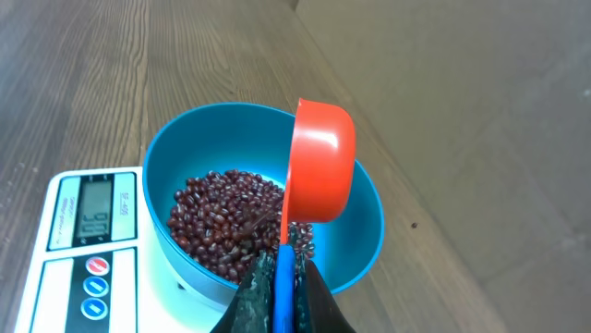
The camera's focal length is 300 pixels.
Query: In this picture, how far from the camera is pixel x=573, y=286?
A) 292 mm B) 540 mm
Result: A) 292 mm
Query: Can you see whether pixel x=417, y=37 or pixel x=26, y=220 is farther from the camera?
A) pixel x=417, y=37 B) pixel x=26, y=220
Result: A) pixel x=417, y=37
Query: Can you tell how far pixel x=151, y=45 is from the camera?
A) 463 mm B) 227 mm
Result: A) 463 mm
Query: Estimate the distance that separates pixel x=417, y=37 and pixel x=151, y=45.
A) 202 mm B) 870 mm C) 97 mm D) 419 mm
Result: D) 419 mm
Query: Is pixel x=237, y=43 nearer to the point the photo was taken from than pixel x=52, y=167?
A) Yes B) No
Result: B) No
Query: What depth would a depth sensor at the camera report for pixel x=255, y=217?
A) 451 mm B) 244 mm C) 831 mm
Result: B) 244 mm
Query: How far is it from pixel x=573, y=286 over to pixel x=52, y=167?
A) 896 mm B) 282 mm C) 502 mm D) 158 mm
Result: C) 502 mm
